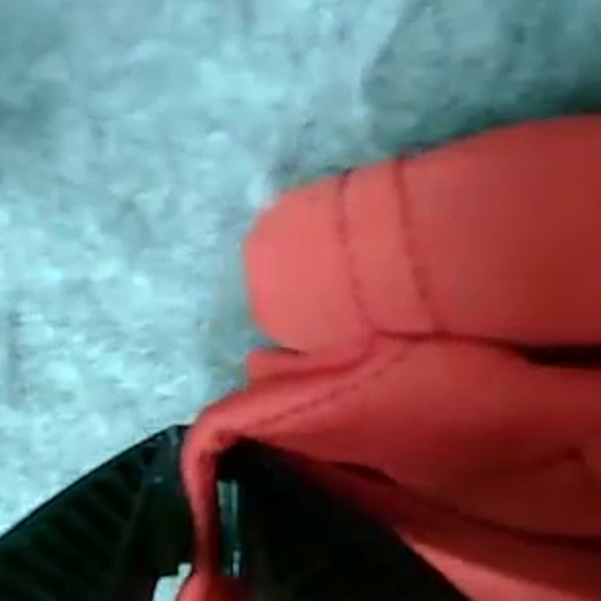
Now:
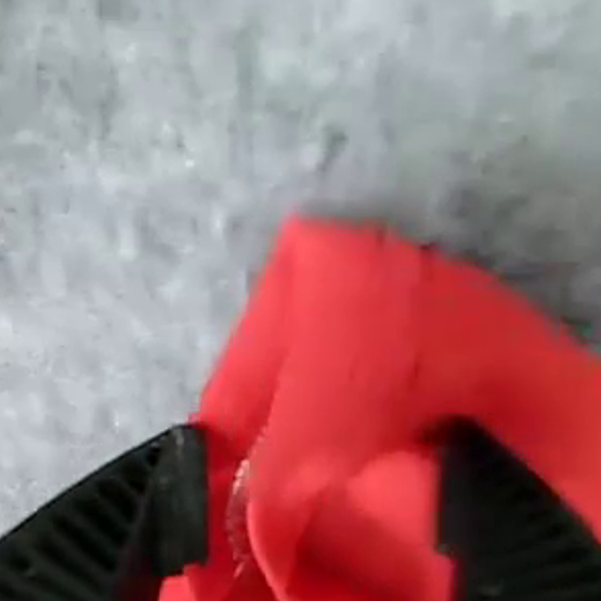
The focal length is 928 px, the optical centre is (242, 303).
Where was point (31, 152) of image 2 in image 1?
[155, 67]
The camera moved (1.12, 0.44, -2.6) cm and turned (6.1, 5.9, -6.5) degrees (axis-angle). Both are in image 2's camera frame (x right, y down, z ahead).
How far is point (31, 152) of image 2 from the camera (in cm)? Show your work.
Match in image 1: (155, 67)
Lens distortion: small
With the camera's turn undone = (155, 67) rotated by (-6.1, -5.9, 6.5) degrees = (82, 154)
Disparity in x = 82 - 31 = 51 px
Pixels from centre = 82 - 242 = -160 px
Depth = (focal length * move right - pixels from centre * move ahead) / disparity = (928 * 1.12 - (-160) * (-2.6)) / 51 = (1039.36 - 416) / 51 = 623.36 / 51 = 12.2 cm
